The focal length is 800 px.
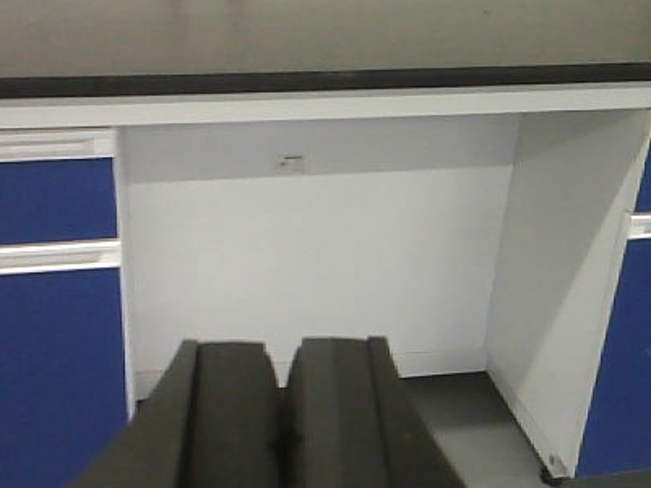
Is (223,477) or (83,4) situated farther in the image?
(83,4)

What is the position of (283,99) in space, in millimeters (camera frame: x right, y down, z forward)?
(-49, -168, 918)

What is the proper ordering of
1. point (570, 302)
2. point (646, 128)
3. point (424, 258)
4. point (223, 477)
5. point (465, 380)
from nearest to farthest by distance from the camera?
1. point (223, 477)
2. point (646, 128)
3. point (570, 302)
4. point (424, 258)
5. point (465, 380)

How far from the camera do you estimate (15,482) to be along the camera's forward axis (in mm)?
1108

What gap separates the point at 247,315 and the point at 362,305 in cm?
22.0

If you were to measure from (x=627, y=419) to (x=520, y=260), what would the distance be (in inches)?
12.20

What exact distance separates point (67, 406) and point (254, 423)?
3.429 ft

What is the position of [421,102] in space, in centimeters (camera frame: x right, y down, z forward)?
(11.5, -17.1, 96.7)

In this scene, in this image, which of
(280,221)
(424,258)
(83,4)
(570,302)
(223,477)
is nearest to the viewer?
(223,477)

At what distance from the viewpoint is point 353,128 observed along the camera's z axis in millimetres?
1351

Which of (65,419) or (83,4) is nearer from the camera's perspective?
(65,419)

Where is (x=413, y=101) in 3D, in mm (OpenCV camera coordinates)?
(105, -172, 960)

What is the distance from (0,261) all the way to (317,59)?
45.4cm

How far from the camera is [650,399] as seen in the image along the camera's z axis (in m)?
1.287

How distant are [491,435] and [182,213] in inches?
27.85

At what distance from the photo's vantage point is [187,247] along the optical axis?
54.78 inches

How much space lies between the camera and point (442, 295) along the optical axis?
155.9 centimetres

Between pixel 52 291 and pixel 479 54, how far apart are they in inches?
23.87

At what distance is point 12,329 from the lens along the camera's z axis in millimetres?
1000

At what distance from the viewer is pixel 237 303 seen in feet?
4.822

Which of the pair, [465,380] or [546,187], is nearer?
[546,187]

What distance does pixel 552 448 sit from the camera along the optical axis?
1.404 meters

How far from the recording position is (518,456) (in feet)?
4.900
